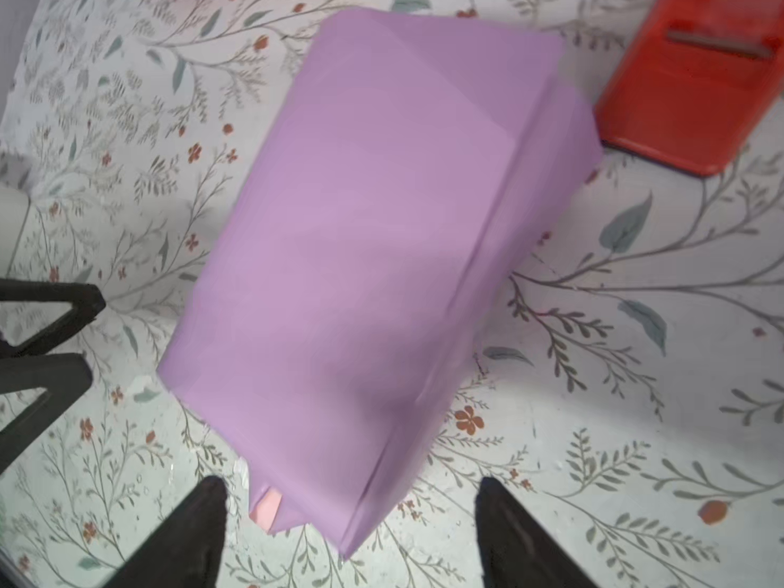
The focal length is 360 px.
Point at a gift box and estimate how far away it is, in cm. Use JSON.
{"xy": [430, 151], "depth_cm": 14.1}
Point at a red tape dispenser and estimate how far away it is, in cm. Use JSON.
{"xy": [723, 41], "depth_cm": 12.2}
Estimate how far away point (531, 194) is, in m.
0.132
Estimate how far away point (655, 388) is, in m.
0.165
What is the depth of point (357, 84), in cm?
15.8
